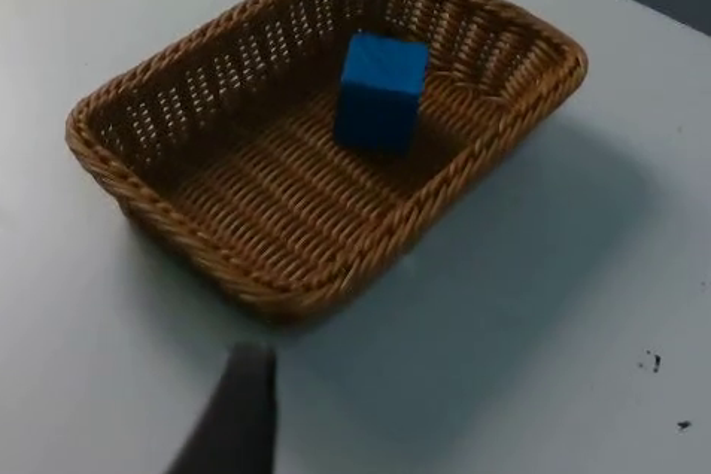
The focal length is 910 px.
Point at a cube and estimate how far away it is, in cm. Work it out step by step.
Pixel: (382, 90)
Edges: (370, 149), (390, 39)
Size in pixels = √((390 - 370)² + (149 - 39)²) = 112 px
Actual size ≈ 7.0 cm
Depth = focal length · actual size / size in pixels = 910 · 7.0 / 112 = 56.9 cm
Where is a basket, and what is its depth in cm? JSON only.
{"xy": [204, 40], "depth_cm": 56.5}
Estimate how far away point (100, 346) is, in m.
0.49
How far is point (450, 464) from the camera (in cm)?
45.2
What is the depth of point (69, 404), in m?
0.46
